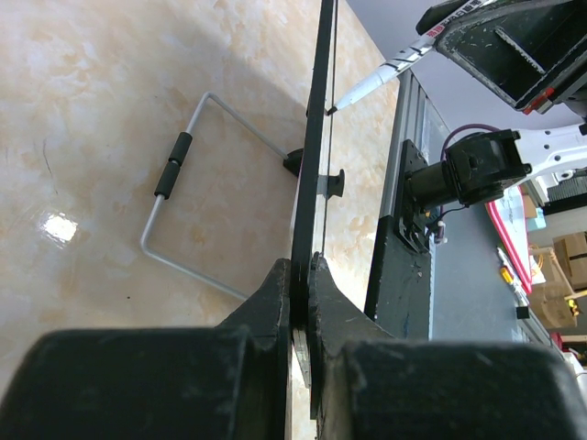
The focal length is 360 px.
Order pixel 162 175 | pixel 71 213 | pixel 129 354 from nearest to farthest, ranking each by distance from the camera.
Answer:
pixel 129 354 < pixel 71 213 < pixel 162 175

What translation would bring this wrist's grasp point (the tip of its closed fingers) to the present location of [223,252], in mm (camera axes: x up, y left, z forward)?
(-5, 59, 127)

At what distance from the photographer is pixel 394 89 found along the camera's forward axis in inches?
25.23

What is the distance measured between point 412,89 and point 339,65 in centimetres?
25.7

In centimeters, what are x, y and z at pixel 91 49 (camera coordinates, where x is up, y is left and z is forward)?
(11.6, 14.1, 24.1)

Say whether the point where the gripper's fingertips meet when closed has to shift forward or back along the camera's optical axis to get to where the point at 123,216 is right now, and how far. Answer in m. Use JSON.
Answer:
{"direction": "forward", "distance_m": 0.078}

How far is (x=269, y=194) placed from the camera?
0.330m

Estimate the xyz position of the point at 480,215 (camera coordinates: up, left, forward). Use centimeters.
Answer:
(1.1, -40.5, 79.2)

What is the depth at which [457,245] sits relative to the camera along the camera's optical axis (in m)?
0.640

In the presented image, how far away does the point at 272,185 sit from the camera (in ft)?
1.106

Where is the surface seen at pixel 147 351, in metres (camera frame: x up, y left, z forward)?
(-0.012, 0.014, 0.033)

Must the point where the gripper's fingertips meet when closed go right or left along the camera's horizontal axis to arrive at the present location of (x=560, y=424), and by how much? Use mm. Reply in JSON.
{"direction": "right", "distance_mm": 21}

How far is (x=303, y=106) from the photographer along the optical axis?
409mm

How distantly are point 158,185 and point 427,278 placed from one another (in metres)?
0.402

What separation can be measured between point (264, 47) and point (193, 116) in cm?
15.1

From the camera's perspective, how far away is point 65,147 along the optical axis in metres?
0.213

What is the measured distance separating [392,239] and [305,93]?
21.6cm

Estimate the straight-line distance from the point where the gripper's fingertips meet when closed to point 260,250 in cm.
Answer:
15.9

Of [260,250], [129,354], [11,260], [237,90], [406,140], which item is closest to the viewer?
[129,354]

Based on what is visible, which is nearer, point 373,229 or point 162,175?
point 162,175

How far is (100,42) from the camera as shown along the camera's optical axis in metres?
0.248

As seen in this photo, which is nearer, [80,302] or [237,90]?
[80,302]

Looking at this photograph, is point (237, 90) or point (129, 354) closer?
point (129, 354)

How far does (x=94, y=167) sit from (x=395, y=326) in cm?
35.1

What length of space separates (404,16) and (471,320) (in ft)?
1.790

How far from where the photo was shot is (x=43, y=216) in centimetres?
19.5

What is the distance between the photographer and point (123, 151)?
23.9 cm
